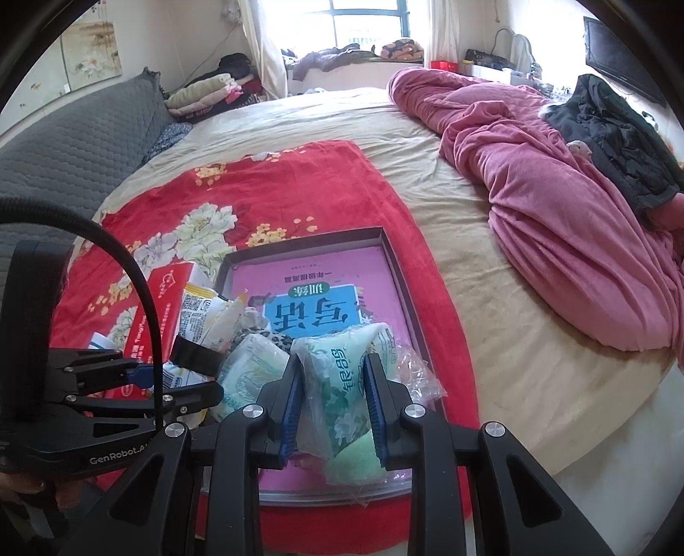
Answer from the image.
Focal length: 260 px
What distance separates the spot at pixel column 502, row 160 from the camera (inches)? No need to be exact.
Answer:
12 inches
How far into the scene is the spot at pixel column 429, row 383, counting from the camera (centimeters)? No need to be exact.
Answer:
19 centimeters
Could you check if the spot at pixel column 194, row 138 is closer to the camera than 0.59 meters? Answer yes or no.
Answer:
No
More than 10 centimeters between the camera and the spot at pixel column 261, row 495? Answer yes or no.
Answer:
Yes
